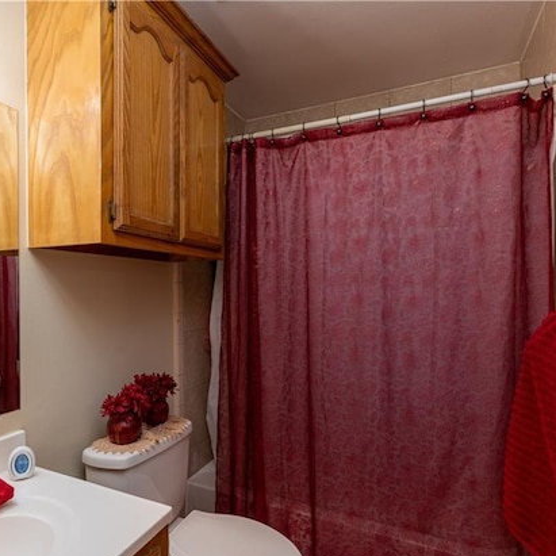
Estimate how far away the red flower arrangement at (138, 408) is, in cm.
128.4
